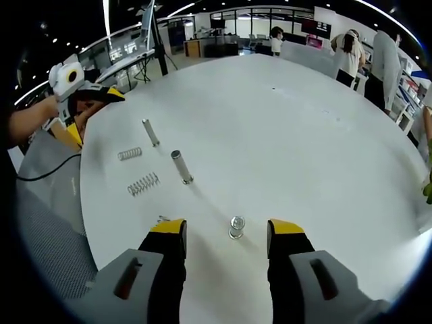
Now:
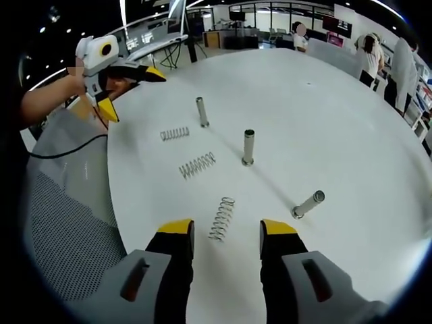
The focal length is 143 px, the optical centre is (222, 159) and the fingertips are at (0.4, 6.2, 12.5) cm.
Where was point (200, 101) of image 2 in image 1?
[146, 123]
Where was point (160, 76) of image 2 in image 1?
[119, 96]
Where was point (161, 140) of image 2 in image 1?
[119, 160]
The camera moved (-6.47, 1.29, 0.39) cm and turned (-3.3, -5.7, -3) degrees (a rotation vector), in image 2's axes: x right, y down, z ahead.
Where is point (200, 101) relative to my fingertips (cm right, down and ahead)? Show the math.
In image 1: (146, 123)
Lens distortion: too large to triangulate
Depth ~ 21.1 cm
Right of the camera ~ -3.5 cm
Down from the camera ~ -9.1 cm
From the fingertips = (right, down, depth) - fingertips = (-3.5, -9.1, 21.1) - (0.4, 6.2, 12.5) = (-3.9, -15.3, 8.6) cm
If I closed now, would that point be between the fingertips? no
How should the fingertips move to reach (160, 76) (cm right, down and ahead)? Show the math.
In image 1: (119, 96)
Lens distortion: too large to triangulate
Depth ~ 21.9 cm
Right of the camera ~ -11.7 cm
Down from the camera ~ -15.6 cm
From the fingertips = (right, down, depth) - fingertips = (-11.7, -15.6, 21.9) - (0.4, 6.2, 12.5) = (-12.1, -21.8, 9.4) cm
If I closed now, would that point be between the fingertips? no
